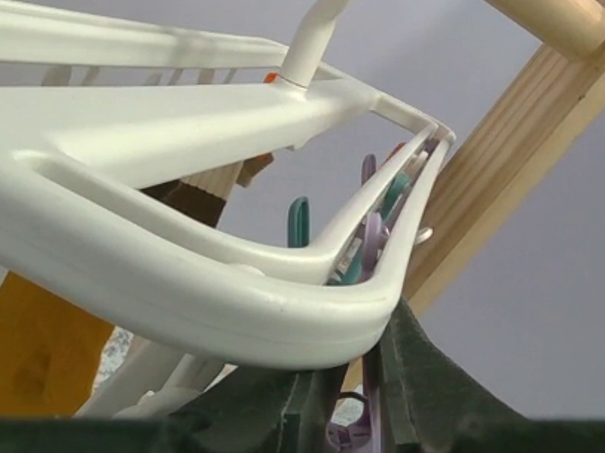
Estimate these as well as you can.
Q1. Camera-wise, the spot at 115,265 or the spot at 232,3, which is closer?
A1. Between the spot at 115,265 and the spot at 232,3, the one closer to the camera is the spot at 115,265.

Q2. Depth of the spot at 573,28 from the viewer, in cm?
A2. The spot at 573,28 appears at a camera distance of 27.7cm.

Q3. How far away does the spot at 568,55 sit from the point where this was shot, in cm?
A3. Along the camera's viewing axis, the spot at 568,55 is 29.3cm out.

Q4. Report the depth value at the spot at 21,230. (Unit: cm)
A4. Relative to the camera, the spot at 21,230 sits at a depth of 8.8cm.

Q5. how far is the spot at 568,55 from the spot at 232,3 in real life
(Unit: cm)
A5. Measured in 3D, the distance from the spot at 232,3 to the spot at 568,55 is 42.7cm.

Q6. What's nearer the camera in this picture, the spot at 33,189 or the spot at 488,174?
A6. In this photo, of the spot at 33,189 and the spot at 488,174, the one closer to the camera is the spot at 33,189.

